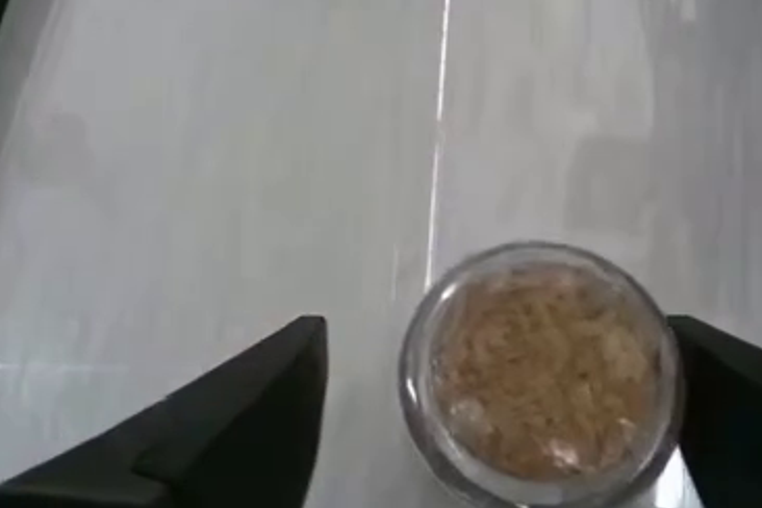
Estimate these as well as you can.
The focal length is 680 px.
<question>I want to know how far the small round spice jar at (542,371) is from the camera. Give it in metres. Round it. Digits only.</question>
<answer>0.09</answer>
